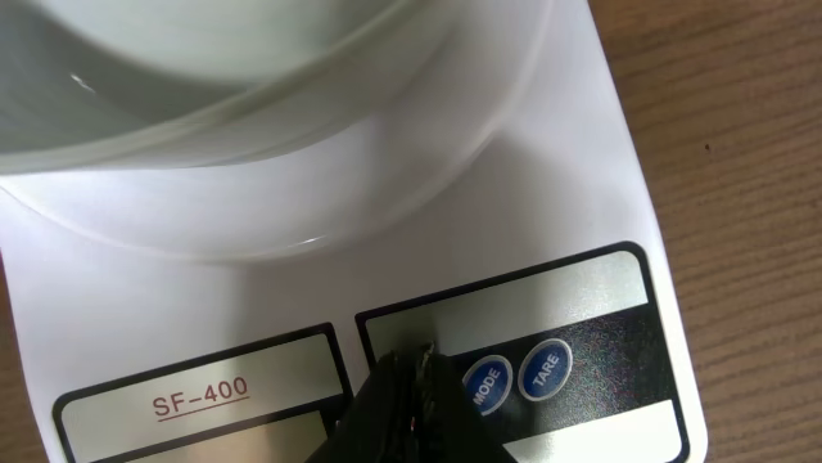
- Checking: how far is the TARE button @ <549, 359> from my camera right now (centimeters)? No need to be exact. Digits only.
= 10
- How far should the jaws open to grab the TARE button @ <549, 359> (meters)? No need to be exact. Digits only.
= 0.01
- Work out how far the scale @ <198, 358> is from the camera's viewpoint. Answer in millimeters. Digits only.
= 96
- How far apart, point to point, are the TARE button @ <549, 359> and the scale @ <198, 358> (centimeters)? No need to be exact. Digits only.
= 8
